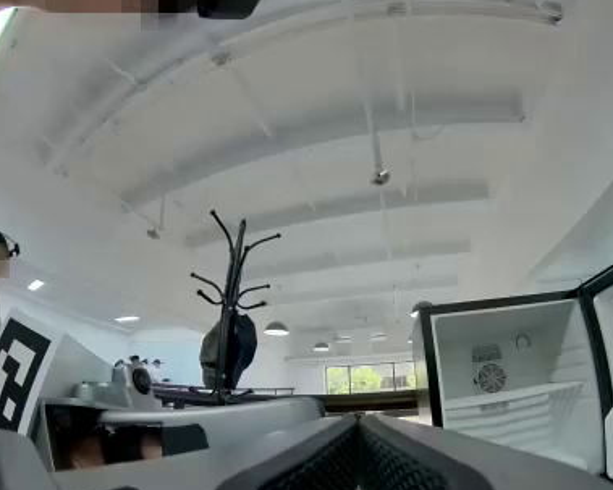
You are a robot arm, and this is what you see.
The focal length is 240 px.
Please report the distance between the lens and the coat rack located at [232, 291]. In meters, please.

1.047 m or so.

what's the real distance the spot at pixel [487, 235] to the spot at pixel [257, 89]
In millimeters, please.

Looks like 4253 mm.

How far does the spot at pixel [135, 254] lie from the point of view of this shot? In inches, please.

About 189.1 in.

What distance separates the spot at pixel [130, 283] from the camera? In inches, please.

That's 220.9 in.

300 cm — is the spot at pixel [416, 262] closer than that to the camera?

No.

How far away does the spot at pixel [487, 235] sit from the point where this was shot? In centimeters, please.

Estimated at 375.3 cm.

